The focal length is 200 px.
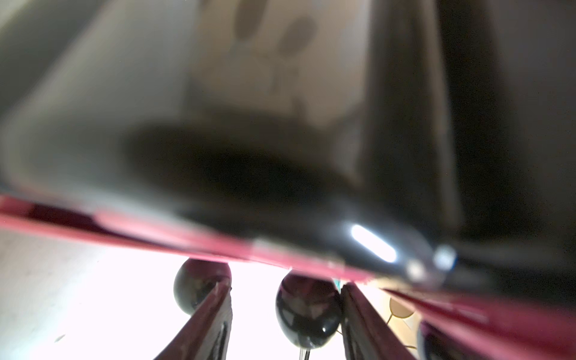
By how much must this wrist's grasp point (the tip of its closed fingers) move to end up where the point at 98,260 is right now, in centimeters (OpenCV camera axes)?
(-9.1, -1.4, 0.1)

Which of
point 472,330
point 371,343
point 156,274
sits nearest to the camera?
point 472,330

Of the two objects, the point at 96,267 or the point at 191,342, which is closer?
the point at 191,342

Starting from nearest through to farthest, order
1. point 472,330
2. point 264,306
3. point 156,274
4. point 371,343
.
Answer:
point 472,330 → point 371,343 → point 156,274 → point 264,306

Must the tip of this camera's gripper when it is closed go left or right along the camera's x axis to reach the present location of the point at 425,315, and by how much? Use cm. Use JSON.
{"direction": "right", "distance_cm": 3.7}

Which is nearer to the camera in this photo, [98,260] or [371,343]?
[371,343]

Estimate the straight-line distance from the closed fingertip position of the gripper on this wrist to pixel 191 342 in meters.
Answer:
0.045

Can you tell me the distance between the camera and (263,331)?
26.5cm

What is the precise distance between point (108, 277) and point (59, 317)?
1.9 cm

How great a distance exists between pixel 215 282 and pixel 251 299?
18.3cm

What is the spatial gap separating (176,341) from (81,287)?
0.216 ft

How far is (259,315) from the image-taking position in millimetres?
252

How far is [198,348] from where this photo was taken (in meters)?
0.063

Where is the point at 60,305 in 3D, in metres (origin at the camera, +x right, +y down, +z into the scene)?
(-0.096, 0.050, 0.084)

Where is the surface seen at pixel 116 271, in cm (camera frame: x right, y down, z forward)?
(-8.8, 4.4, 10.3)

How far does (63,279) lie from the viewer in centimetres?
8.5

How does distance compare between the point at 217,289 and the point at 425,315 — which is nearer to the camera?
the point at 425,315

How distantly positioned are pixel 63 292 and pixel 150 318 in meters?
0.051

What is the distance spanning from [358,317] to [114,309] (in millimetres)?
120

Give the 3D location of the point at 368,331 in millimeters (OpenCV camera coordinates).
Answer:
(27, 48, 67)

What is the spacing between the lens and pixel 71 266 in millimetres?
87

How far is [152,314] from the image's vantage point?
122 mm

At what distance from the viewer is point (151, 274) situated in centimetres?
12.1

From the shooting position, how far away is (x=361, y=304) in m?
0.078

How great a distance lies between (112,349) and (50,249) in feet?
0.195

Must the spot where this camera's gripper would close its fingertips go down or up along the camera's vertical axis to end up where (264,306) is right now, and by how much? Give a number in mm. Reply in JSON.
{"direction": "down", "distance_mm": 105}

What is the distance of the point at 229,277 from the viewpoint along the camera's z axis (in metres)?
0.083
